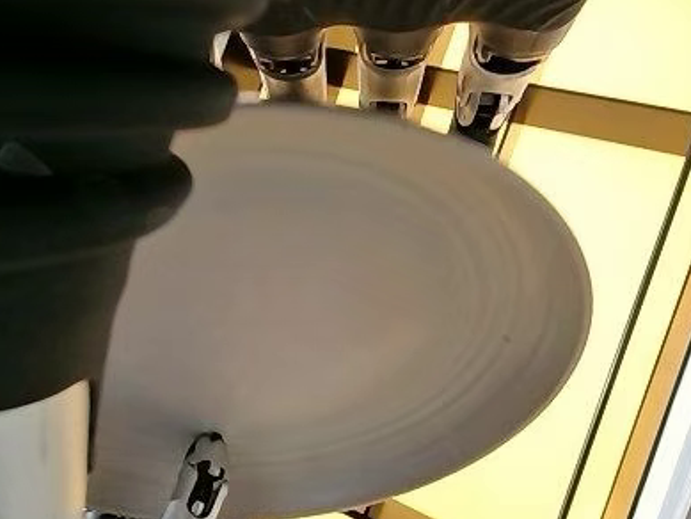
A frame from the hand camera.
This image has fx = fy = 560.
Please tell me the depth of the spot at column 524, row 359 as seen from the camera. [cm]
21.5 cm
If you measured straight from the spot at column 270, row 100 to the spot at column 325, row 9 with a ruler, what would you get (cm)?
5.6 cm
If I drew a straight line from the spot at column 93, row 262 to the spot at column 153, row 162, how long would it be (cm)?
1.8 cm
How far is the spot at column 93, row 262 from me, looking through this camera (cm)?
8.4 cm
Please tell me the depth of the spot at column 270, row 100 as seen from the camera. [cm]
15.1 cm
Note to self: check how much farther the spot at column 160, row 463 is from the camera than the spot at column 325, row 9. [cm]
14.2 cm
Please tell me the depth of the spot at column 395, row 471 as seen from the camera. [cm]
25.3 cm
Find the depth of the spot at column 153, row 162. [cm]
8.1 cm
